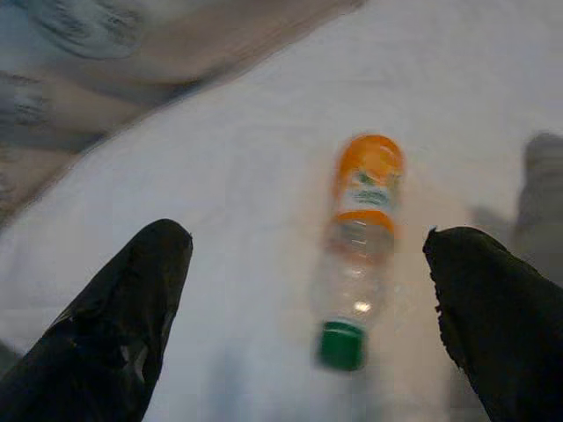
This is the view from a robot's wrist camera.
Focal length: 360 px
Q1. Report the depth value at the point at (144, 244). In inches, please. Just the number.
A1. 3.3

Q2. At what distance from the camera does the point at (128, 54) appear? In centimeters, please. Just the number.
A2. 36.1

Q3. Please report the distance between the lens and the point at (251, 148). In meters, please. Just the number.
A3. 0.371

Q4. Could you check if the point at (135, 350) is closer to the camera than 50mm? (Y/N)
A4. N

